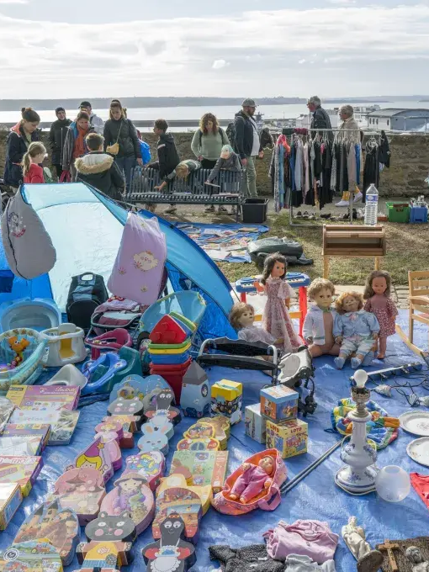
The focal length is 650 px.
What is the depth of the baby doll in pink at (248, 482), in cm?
371.5
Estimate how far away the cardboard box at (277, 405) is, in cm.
420.3
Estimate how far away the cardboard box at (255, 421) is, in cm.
431.6
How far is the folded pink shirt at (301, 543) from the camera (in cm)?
327.9
